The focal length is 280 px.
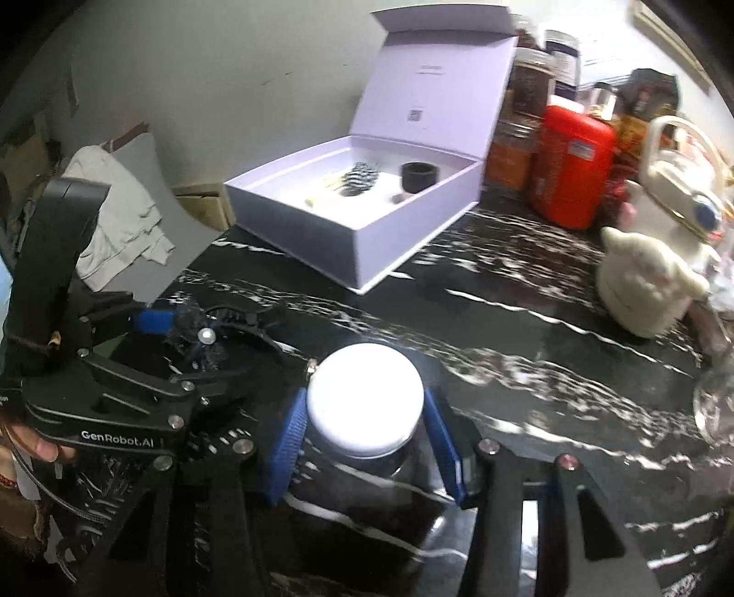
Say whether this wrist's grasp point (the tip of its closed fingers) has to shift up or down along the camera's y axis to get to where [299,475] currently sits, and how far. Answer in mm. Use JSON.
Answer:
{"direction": "down", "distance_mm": 49}

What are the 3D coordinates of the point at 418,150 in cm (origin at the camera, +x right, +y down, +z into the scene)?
(7.2, -22.4, 32.6)

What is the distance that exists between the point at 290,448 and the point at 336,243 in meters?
0.152

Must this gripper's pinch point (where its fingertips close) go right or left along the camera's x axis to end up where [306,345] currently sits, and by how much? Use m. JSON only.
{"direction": "left", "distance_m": 0.041}

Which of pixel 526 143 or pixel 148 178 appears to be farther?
pixel 148 178

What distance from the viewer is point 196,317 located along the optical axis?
0.174 metres

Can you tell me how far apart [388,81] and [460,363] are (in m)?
0.417

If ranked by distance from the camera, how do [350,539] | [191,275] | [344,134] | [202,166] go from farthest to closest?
1. [202,166]
2. [344,134]
3. [191,275]
4. [350,539]

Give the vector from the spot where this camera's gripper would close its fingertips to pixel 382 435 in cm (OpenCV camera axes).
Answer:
(0.6, 0.7, -3.1)

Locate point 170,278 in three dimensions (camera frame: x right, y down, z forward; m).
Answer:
(-0.586, -0.117, 0.705)

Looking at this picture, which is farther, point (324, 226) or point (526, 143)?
point (526, 143)

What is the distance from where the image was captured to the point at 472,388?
0.162 metres

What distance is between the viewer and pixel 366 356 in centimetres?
11.7

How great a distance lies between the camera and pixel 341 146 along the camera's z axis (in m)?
0.384

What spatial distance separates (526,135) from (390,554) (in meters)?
0.442

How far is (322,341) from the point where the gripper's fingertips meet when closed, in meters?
0.074

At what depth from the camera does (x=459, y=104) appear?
0.888 feet

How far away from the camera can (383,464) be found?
0.448 feet

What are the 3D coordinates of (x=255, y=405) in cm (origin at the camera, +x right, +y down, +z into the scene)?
(-6.9, 5.6, 16.4)

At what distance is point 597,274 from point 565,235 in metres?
0.098

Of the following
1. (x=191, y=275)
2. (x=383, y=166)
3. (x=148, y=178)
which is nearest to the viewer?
(x=191, y=275)

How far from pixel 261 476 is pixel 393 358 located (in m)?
0.070

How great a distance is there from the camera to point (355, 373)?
113mm

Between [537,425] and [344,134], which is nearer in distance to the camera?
[537,425]

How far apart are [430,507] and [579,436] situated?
10.6 cm

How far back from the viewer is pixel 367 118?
0.356 meters

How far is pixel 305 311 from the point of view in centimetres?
21.4
